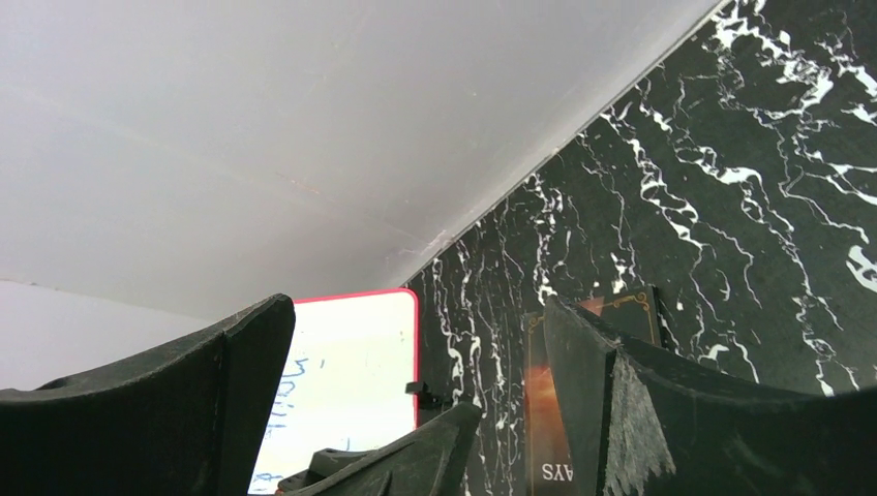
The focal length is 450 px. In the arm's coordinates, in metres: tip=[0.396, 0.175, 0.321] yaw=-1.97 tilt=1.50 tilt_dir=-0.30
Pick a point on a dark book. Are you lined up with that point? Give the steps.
Dark book: pixel (629, 309)
Going straight down, the gripper lands at: (789, 417)
Offset right in the image ~ -0.085 m
Offset up in the image ~ 0.111 m
Image right, in the arm's axes = (cos(yaw), sin(yaw)) = (cos(-1.97), sin(-1.97)) = (-0.389, -0.921)
Image up, in the arm's axes = (-sin(yaw), cos(yaw)) = (0.921, -0.389)
Move = offset right * image right + offset up * image up = -0.085 * (-0.389, -0.921) + 0.111 * (0.921, -0.389) = (0.135, 0.035) m
New position = tip + move = (0.396, 0.175) + (0.135, 0.035) = (0.531, 0.210) m
Length of the move = sqrt(0.135**2 + 0.035**2) = 0.139 m
Lined up (within 0.02 m)? 0.139 >= 0.02, so no
